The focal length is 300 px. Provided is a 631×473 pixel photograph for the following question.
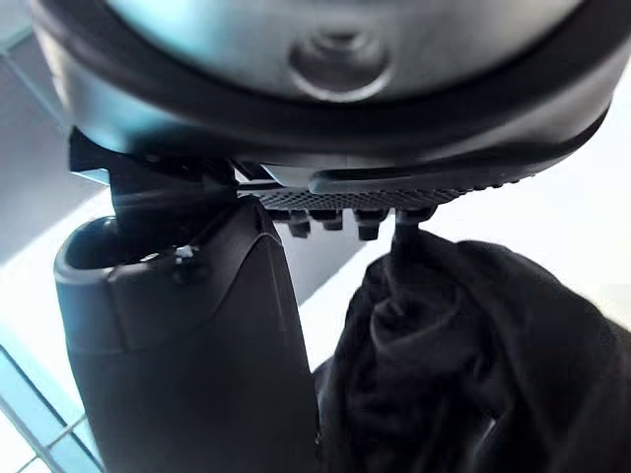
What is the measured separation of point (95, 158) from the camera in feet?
0.202

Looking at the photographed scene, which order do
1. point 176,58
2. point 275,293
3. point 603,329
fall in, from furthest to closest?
1. point 603,329
2. point 275,293
3. point 176,58

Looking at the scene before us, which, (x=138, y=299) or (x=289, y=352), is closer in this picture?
(x=138, y=299)

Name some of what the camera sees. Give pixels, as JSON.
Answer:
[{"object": "black cloth", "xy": [463, 365]}]

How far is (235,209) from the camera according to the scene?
0.061 meters

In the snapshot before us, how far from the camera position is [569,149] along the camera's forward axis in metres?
0.065

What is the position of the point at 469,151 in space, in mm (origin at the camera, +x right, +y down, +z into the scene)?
(29, -18, 58)

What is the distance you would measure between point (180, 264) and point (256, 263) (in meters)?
0.017

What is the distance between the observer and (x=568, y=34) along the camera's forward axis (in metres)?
0.046

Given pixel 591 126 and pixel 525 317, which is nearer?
pixel 591 126

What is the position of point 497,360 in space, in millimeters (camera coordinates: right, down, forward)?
(63, 43, 106)

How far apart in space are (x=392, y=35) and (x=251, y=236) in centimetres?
4.3

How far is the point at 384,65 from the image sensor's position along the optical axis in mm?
47

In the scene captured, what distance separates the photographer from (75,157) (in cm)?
6.3

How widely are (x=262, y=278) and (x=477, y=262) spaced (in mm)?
98

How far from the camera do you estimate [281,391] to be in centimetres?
6.8

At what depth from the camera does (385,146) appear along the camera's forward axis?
54mm
